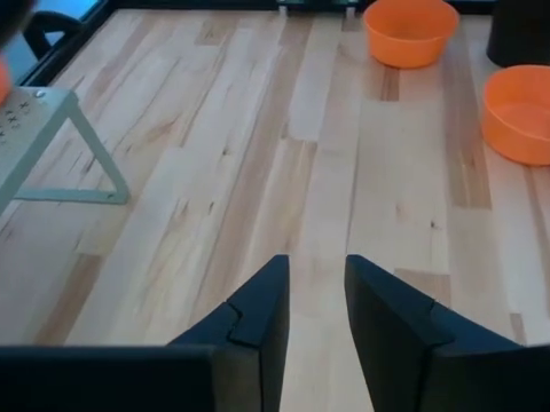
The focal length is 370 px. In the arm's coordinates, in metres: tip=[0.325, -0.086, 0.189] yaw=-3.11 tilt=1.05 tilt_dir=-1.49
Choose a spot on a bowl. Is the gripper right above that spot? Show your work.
Bowl: at (549, 113)
Where the gripper would land: below the picture
Offset right in the picture ≈ 0.269 m
Offset up in the picture ≈ 0.289 m
Picture right, in the arm's axes = (cos(yaw), sin(yaw)) = (cos(-3.11), sin(-3.11)) = (-1.000, -0.032)
Picture up, in the arm's axes = (-sin(yaw), cos(yaw)) = (0.032, -1.000)
Move = offset right · picture right + offset up · picture up = 0.269 · (-1.000, -0.032) + 0.289 · (0.032, -1.000) = (-0.260, -0.298) m
Goal = tip + move = (0.325, -0.086) + (-0.260, -0.298) = (0.065, -0.384) m
Length of the move = √((-0.260)² + (-0.298)²) = 0.395 m
Lined up (within 0.02 m)? 0.395 ≥ 0.02, so no
